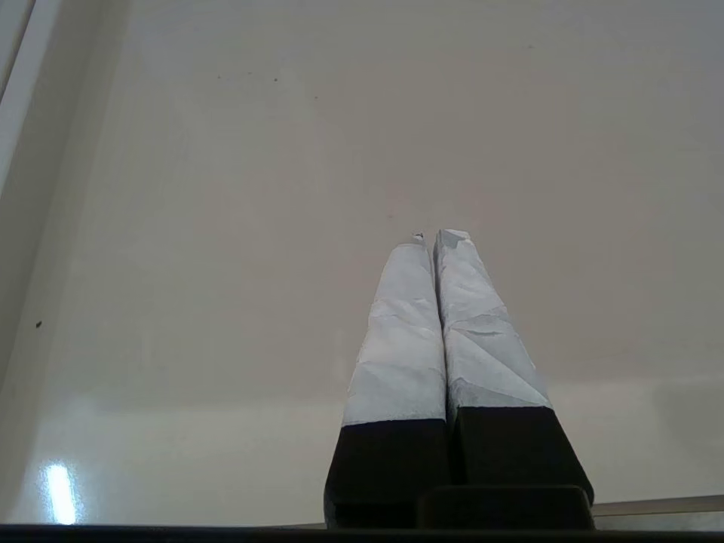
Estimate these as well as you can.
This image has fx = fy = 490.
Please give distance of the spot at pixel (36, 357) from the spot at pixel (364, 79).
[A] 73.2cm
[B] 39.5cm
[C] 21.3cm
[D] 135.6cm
C
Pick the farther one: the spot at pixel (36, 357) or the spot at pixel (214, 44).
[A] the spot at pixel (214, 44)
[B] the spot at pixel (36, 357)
A
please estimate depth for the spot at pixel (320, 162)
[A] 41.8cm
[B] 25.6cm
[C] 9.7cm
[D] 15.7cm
B
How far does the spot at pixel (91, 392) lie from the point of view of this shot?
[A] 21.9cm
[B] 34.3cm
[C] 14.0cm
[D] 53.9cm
A
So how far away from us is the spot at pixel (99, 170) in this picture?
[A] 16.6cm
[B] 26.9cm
B
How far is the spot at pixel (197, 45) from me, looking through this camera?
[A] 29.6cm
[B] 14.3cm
A
